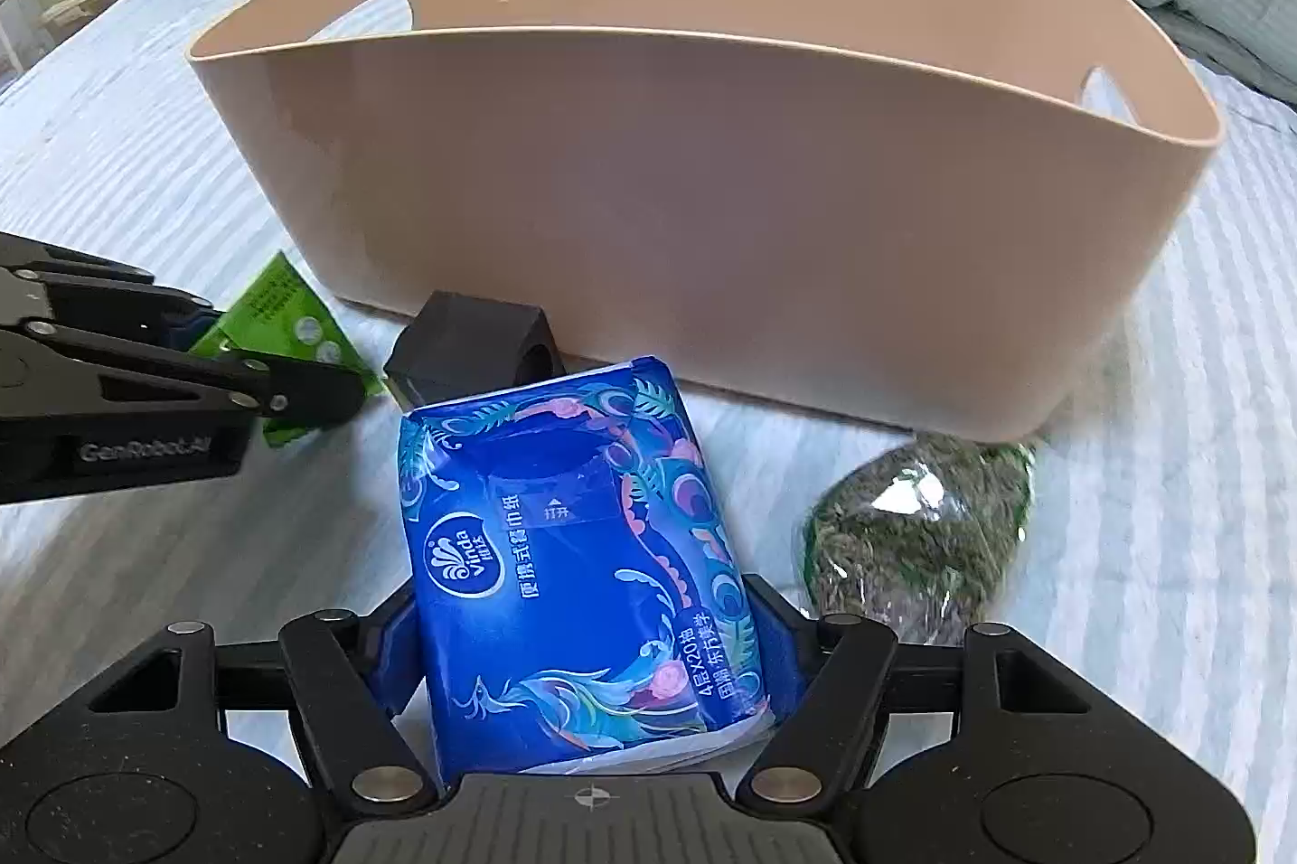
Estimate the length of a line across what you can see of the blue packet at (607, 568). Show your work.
Actual size ≈ 5.7 cm
Edges: (416, 597), (730, 550)
Size in the image = √((730 - 416)² + (597 - 550)²) = 317 px
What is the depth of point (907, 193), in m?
0.113
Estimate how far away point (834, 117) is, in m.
0.106
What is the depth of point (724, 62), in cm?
10.4
